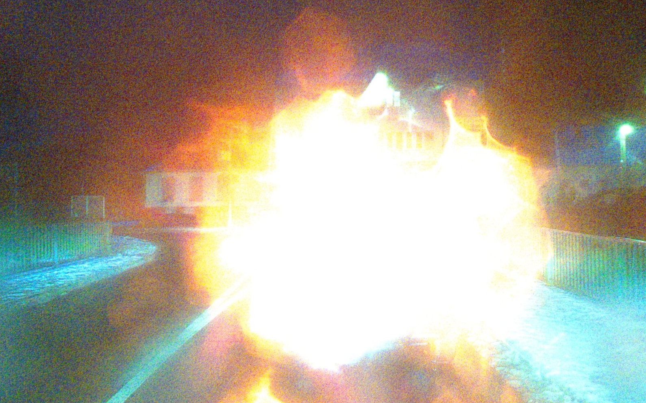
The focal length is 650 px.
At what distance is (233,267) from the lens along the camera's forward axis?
49.7ft

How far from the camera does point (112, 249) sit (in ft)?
63.4

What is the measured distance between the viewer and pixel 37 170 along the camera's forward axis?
6374 cm

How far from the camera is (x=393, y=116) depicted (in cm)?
4995

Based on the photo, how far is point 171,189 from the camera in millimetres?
52279

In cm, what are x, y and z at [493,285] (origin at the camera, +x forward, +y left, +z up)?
(1064, -280, -131)

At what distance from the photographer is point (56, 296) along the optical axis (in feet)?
36.4

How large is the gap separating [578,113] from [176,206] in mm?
42207

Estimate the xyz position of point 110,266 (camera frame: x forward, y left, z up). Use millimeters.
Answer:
(14773, 4721, -1377)

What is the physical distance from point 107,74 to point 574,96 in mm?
70535

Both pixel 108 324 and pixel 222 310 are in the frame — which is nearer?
pixel 108 324

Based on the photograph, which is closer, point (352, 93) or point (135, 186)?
point (352, 93)

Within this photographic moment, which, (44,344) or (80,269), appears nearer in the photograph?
(44,344)

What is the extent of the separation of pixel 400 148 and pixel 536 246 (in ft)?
125

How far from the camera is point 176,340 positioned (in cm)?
719

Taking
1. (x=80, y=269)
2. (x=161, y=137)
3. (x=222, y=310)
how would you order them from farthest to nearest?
(x=161, y=137), (x=80, y=269), (x=222, y=310)

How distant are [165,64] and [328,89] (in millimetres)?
33249

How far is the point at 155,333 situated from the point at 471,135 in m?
21.7

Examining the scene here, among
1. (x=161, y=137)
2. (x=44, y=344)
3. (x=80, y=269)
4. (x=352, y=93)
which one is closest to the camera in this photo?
(x=44, y=344)

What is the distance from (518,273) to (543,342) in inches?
237

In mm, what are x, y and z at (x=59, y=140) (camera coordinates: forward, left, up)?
(66114, 26108, 5766)

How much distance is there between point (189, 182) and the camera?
170 ft

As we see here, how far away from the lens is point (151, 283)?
1271cm
